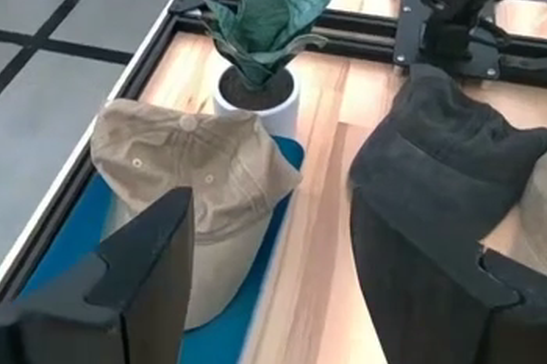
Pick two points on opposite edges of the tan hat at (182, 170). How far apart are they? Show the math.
Actual size ≈ 18.1 cm
Edge pixels: (129, 100), (252, 262)
Size in pixels = √((252 - 129)² + (262 - 100)²) = 203 px
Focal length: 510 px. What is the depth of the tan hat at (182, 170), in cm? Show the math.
Depth = focal length · actual size / size in pixels = 510 · 18.1 / 203 = 45.5 cm
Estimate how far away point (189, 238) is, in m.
0.097
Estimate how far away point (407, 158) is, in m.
0.518
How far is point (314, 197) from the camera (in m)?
0.542
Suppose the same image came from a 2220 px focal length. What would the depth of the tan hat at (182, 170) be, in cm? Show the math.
Depth = focal length · actual size / size in pixels = 2220 · 18.1 / 203 = 197.9 cm
